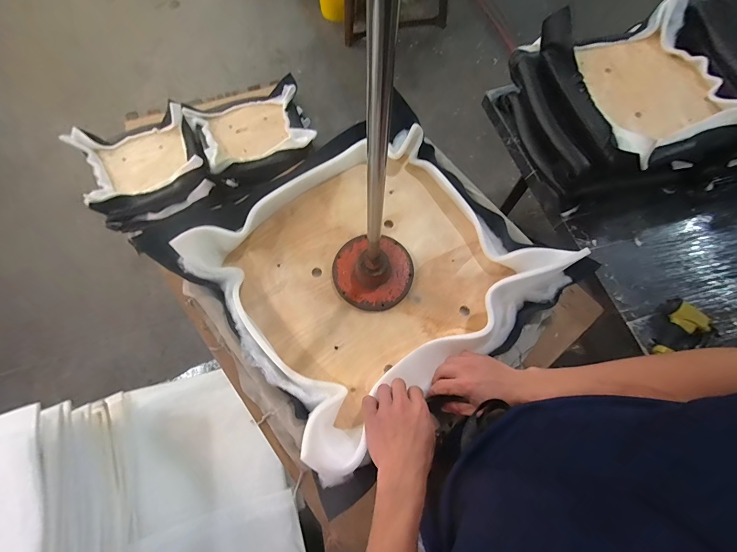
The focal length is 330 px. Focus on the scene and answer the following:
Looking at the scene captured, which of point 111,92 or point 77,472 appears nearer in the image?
point 77,472

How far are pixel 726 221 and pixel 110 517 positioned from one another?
2110 millimetres

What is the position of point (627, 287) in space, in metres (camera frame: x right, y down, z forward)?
(0.745, 0.034, 0.960)

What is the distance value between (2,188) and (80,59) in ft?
2.744

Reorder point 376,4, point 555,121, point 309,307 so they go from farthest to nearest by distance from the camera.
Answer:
point 555,121, point 309,307, point 376,4

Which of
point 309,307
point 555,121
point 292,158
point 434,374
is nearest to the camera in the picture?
point 434,374

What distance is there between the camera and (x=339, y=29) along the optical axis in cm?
229.2

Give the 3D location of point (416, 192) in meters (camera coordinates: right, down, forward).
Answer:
(0.099, -0.174, 0.692)

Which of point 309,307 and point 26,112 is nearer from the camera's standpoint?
point 309,307

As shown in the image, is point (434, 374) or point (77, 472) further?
point (77, 472)

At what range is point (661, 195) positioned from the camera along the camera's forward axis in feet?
3.501

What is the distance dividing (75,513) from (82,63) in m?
2.255

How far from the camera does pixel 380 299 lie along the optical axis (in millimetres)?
589

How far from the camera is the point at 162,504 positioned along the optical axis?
1.165 m

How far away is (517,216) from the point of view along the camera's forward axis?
1.947m

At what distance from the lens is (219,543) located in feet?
3.903

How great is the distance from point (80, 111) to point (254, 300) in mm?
2225

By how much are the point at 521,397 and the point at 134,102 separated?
103.30 inches

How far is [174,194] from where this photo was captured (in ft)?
4.899

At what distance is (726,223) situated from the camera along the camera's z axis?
3.307 feet

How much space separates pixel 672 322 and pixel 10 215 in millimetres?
2845

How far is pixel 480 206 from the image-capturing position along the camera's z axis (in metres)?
0.639

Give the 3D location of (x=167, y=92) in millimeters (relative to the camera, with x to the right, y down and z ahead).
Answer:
(-1276, -1167, 2116)
